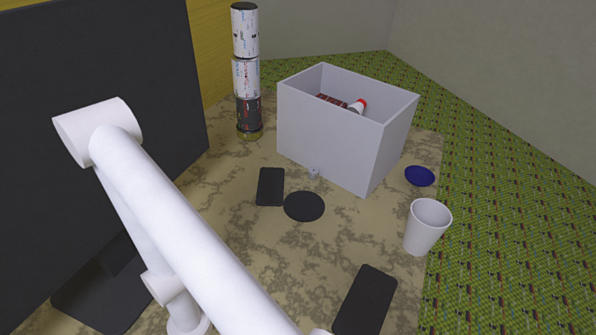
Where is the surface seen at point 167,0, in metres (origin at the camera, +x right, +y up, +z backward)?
(-0.214, 0.274, -0.510)

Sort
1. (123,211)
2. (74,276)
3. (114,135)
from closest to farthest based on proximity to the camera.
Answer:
1. (114,135)
2. (123,211)
3. (74,276)

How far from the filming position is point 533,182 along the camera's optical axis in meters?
2.34

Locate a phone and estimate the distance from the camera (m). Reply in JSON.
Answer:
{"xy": [366, 303], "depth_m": 0.579}

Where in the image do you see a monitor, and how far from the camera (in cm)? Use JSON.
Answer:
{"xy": [45, 177], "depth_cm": 40.6}

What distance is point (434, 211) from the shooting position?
66.0 centimetres

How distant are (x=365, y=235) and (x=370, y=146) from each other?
203 mm

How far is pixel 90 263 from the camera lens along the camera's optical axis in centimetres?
61.0

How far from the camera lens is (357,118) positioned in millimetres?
687

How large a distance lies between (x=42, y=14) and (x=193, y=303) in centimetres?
41.5

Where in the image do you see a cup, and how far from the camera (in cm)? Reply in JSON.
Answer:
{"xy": [422, 232], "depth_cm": 61.5}

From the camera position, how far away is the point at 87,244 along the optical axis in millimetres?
498

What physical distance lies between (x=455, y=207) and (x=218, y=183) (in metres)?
1.82

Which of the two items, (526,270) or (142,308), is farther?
(526,270)

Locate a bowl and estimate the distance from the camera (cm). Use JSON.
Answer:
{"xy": [419, 175], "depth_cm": 87.3}

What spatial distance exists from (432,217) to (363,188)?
0.18 metres

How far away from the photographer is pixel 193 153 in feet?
2.30

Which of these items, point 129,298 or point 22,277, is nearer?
point 22,277

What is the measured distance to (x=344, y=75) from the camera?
0.88m

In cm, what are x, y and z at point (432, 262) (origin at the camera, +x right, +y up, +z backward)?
(75.6, -53.8, -175.6)

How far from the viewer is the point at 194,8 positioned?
0.90 meters
